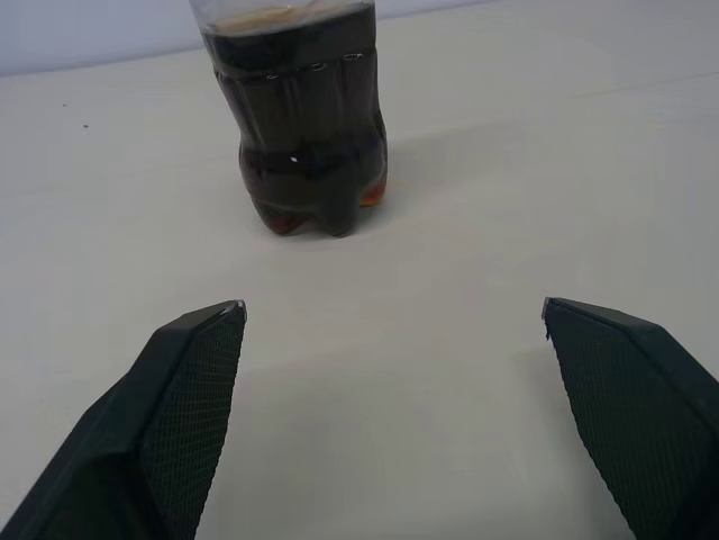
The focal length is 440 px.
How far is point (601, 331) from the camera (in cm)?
8.0
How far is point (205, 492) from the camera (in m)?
0.07
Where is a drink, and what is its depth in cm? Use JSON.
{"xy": [296, 68], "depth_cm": 15.5}
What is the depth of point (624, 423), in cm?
7.2
